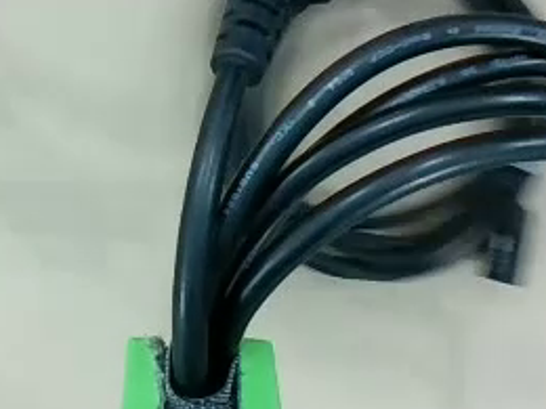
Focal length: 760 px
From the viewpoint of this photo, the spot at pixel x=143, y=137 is 27.9 cm away.
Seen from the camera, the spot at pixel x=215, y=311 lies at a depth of 14.2 cm.
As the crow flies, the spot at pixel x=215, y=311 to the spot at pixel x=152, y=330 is 16.8 cm.
